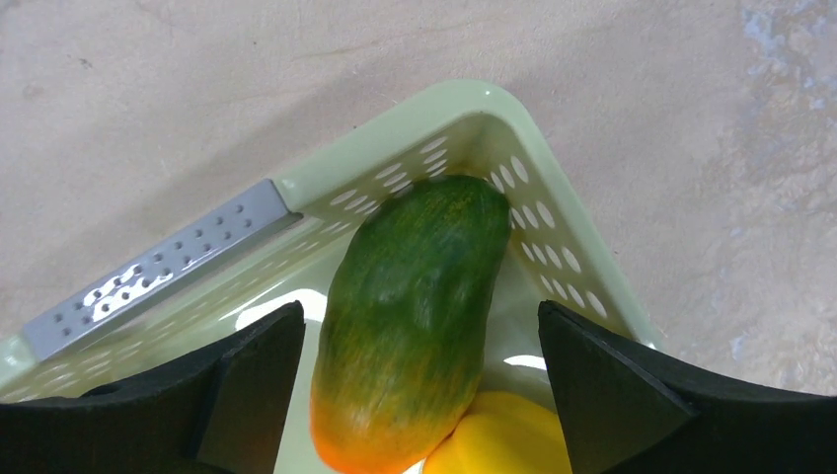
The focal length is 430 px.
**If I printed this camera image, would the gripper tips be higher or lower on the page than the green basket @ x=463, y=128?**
lower

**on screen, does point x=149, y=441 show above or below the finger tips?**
below

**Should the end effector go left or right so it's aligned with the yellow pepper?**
right

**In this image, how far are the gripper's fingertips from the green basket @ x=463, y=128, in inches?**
2.6

